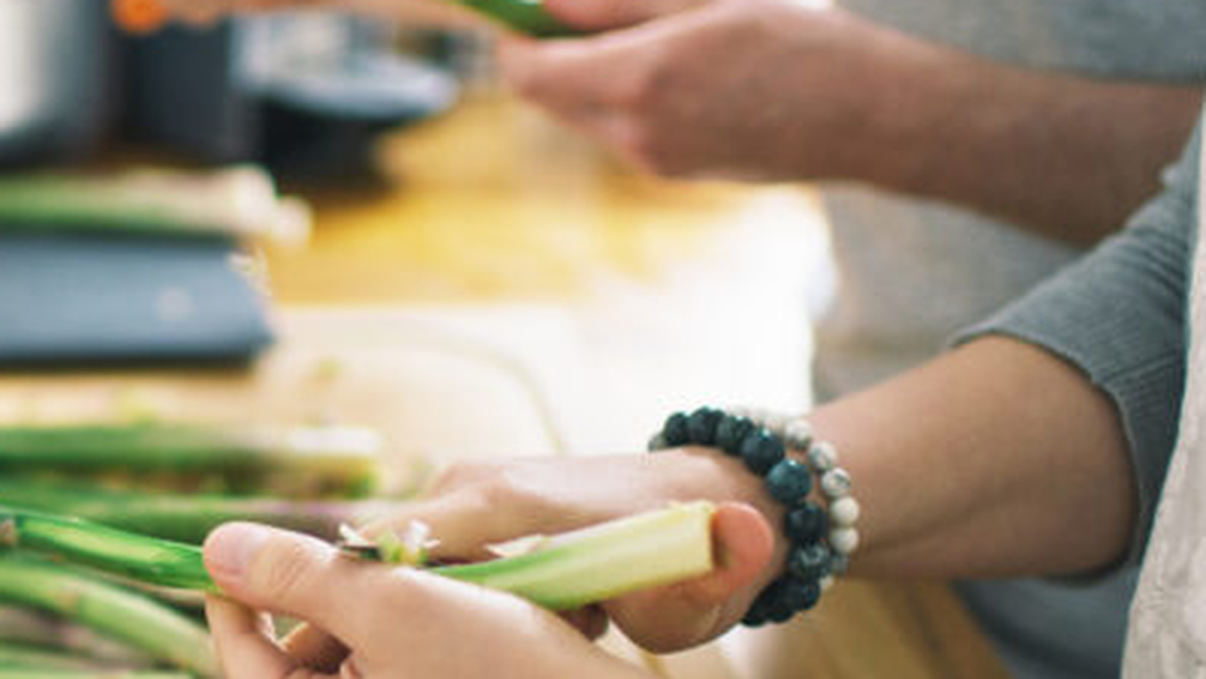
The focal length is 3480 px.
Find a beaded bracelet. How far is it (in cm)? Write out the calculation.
Location: (791, 490)
Endpoints: (728, 408), (830, 583)
Size in pixels = sqrt((830 - 728)**2 + (583 - 408)**2) = 203 px
Physical size ~ 5.2 cm
Depth = focal length * physical size / size in pixels = 3480 * 5.2 / 203 = 89.1 cm
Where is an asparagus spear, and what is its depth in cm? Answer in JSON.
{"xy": [185, 562], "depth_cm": 87.3}
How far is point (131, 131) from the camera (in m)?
1.558
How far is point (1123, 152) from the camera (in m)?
1.044
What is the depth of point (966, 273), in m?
1.125
